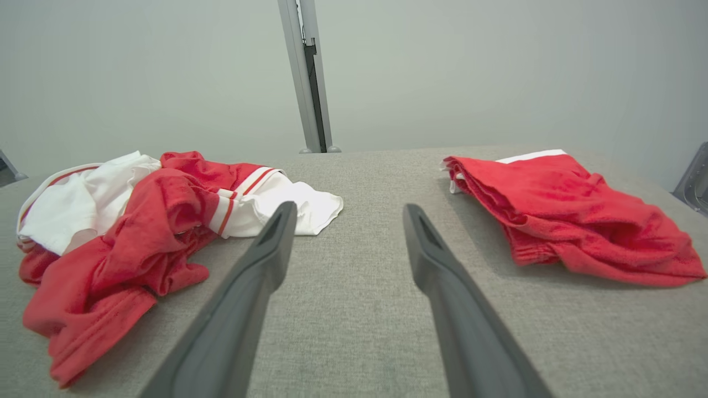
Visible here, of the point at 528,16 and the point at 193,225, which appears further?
the point at 528,16

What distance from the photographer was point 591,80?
0.58 m

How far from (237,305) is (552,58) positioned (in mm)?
755

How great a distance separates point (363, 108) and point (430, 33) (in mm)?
213

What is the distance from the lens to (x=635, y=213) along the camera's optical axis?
0.17m

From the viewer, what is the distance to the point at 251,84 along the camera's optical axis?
25.37 inches

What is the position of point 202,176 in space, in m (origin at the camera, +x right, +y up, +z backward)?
(-0.147, 0.020, -0.265)

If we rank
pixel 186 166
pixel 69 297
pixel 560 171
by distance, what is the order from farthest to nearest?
pixel 186 166 → pixel 560 171 → pixel 69 297

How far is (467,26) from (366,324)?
62.1 cm

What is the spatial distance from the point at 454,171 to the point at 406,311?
0.485 feet

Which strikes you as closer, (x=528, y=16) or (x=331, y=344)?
(x=331, y=344)

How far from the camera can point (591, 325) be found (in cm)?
16.1

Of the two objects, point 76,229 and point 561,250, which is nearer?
point 561,250

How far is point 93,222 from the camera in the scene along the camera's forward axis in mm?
212

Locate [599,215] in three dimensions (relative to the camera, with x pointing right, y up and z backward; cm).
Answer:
(16.5, -1.3, -17.5)

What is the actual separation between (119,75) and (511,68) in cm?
93.2

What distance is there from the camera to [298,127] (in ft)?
2.29

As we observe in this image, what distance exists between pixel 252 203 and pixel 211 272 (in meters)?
0.07

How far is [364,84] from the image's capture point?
637 millimetres

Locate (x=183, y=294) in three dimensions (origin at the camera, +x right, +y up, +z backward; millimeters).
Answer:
(-129, -76, -204)

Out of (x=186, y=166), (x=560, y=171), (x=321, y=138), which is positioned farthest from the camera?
(x=321, y=138)

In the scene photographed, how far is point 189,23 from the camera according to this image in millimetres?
581

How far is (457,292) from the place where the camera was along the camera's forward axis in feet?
0.23
